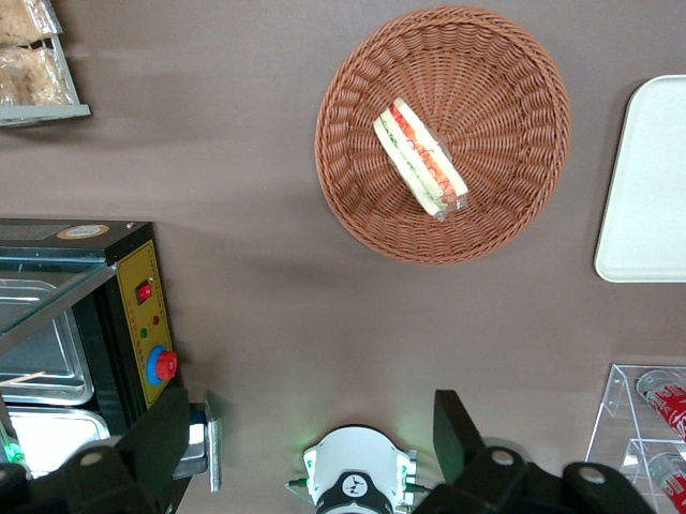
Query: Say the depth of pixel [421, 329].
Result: approximately 64.1 cm
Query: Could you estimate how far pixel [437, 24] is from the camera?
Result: approximately 43.6 cm
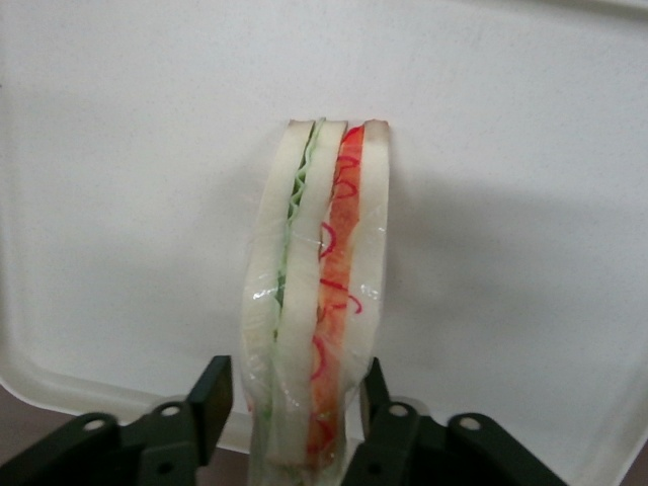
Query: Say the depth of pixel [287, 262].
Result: approximately 13.9 cm
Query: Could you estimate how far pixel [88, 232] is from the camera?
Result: approximately 21.2 cm
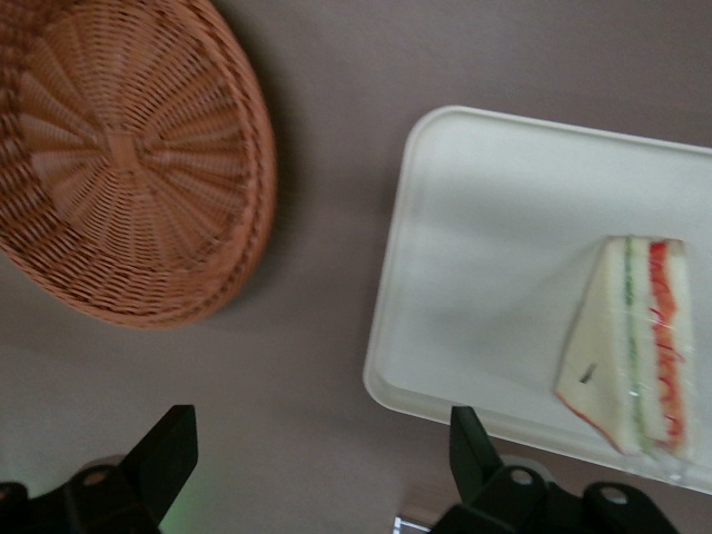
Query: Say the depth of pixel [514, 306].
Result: approximately 34.6 cm
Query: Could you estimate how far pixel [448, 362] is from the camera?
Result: approximately 37.8 cm
